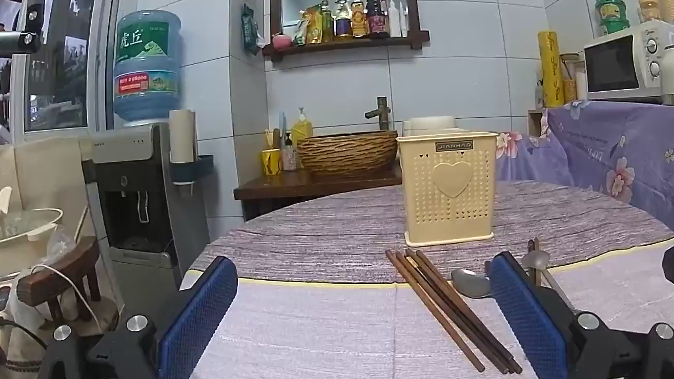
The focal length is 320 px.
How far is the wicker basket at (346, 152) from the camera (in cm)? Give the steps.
Actual span ≈ 13.1 cm
Opposite edges: (346, 133), (350, 172)
Apparent span = √((350 - 346)² + (172 - 133)²) = 39 px
Distance from the camera = focal length × actual span / apparent span = 320 × 13.1 / 39 = 107.5 cm
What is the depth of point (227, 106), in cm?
104.2
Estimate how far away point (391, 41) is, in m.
1.320
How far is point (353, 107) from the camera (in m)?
1.428
